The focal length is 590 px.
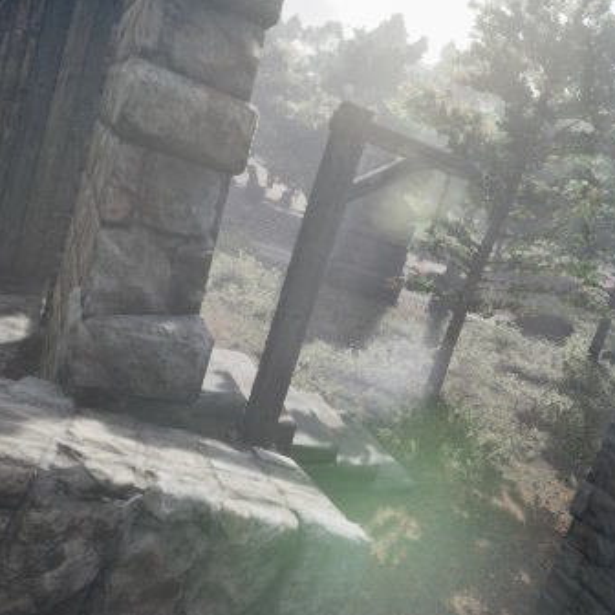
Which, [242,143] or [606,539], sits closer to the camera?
[242,143]

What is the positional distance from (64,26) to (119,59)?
2749 mm

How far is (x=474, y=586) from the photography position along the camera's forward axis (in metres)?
7.10

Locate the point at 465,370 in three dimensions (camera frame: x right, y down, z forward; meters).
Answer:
(4.29, 1.67, 15.22)

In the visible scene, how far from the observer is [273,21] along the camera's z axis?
3.70 metres

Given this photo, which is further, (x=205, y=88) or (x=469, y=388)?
(x=469, y=388)

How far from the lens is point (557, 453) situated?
37.9 ft

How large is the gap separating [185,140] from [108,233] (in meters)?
0.70

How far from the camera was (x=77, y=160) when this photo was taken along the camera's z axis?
741 centimetres

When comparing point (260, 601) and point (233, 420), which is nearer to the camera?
point (260, 601)

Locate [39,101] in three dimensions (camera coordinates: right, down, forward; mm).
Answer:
(-2898, -2313, 7011)

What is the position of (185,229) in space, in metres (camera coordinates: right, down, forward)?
(-0.73, -0.50, 3.86)

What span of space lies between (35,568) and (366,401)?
370 inches

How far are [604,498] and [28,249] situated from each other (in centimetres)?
728

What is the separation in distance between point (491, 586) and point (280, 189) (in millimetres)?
45800

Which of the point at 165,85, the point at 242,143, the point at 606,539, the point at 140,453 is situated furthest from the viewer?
the point at 606,539

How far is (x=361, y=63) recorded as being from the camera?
4091cm

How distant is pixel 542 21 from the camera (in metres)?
10.7

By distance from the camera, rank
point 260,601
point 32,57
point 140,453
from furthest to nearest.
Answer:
point 32,57 > point 140,453 > point 260,601

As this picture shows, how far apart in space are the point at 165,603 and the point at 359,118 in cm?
434

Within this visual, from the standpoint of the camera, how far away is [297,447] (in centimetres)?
763

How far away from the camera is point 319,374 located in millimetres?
12019

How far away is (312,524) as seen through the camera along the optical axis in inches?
100
